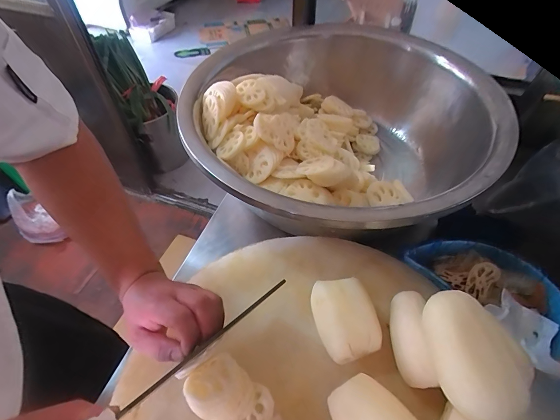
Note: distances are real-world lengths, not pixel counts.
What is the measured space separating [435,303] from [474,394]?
0.277 feet

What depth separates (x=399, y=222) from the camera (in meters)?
0.385

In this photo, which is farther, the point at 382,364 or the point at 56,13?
the point at 56,13

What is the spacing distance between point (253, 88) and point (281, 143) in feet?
0.412

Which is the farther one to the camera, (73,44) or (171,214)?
(171,214)

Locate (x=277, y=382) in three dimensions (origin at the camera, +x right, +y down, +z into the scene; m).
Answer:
(-0.003, 0.204, 0.376)

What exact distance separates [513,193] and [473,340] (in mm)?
426

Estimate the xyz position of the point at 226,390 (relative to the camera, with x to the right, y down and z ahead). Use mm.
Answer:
(-59, 198, 348)

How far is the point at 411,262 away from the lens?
1.487ft

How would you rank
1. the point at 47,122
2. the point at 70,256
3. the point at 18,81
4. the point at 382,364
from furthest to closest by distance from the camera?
1. the point at 70,256
2. the point at 382,364
3. the point at 47,122
4. the point at 18,81

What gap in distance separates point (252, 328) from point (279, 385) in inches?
2.94

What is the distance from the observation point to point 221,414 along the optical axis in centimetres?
33.6

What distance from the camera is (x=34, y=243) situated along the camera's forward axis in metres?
1.526

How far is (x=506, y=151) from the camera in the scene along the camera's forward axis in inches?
17.42

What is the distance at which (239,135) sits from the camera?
0.511m

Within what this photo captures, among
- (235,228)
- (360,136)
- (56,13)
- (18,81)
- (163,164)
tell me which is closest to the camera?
(18,81)

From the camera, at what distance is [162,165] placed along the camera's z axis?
1792 mm

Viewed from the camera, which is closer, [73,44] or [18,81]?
[18,81]

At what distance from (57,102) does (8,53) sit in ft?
0.234

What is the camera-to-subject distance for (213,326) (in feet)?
1.086

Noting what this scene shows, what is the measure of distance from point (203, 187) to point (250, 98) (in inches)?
48.23

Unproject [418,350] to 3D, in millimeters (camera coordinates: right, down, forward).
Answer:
(149, 151, 340)

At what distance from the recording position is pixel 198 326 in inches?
12.81
